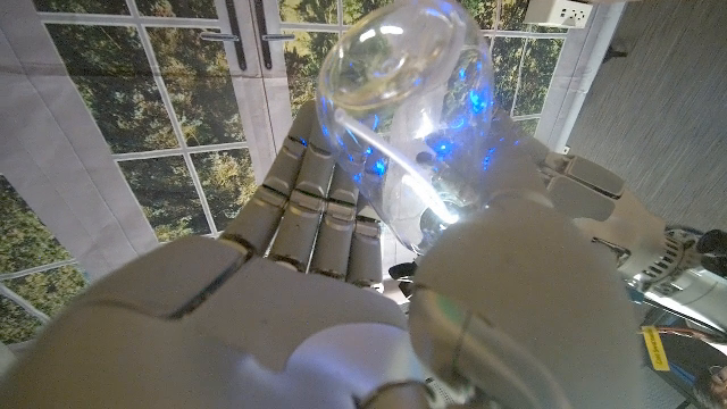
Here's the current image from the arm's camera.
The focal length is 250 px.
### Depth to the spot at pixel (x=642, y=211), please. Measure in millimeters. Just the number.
214

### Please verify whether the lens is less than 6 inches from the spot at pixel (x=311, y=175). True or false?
True.

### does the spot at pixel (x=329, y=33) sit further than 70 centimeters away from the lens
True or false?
False.

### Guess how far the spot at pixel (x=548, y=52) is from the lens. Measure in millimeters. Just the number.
704

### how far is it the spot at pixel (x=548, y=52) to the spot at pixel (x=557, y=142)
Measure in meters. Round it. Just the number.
0.26

